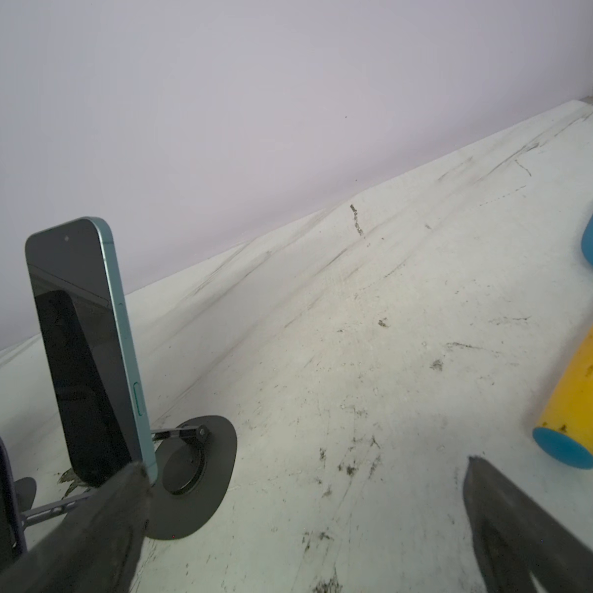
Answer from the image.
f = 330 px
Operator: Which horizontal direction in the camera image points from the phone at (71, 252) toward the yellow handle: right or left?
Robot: Right
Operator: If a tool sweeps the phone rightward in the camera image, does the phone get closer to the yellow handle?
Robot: Yes
